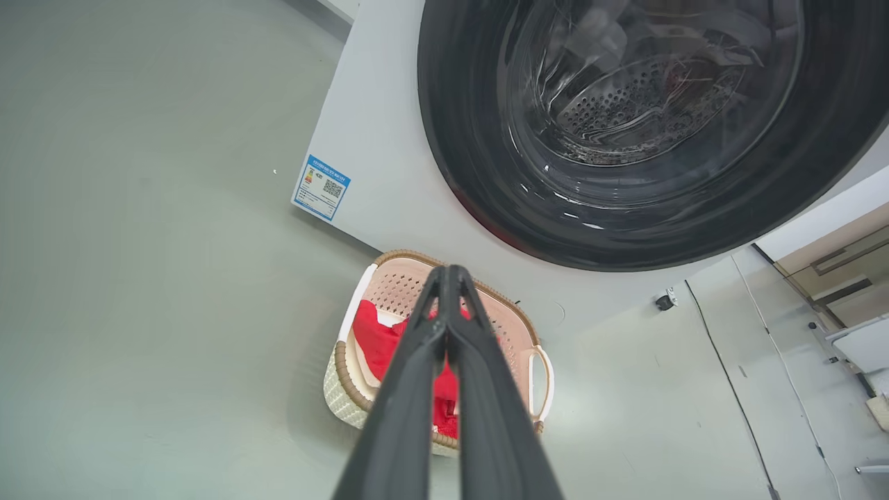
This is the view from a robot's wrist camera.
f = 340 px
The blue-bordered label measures 0.071 m across.
